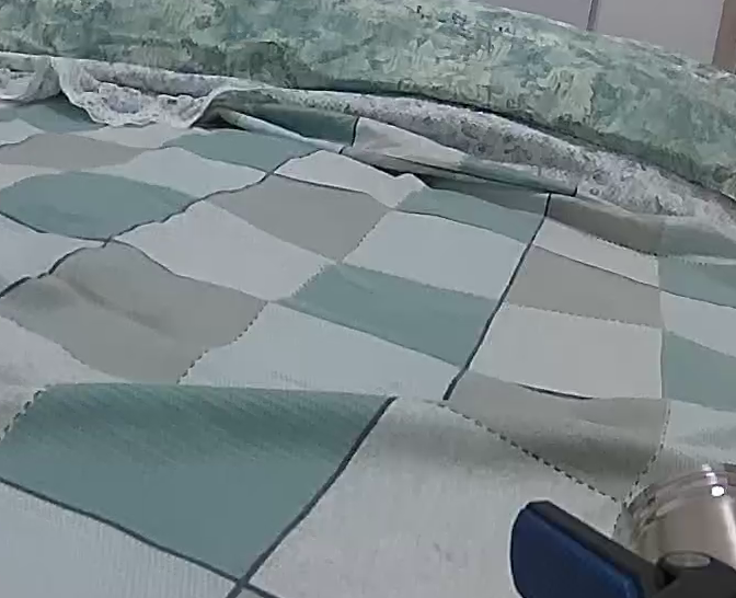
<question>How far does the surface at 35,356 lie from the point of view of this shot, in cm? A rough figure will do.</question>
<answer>31 cm</answer>
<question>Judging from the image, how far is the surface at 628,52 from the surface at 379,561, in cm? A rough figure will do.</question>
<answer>72 cm</answer>
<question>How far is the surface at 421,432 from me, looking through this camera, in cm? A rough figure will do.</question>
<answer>30 cm</answer>
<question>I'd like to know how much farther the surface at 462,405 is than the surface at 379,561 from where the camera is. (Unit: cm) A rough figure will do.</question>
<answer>8 cm</answer>
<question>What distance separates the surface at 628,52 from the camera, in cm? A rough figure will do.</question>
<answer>81 cm</answer>
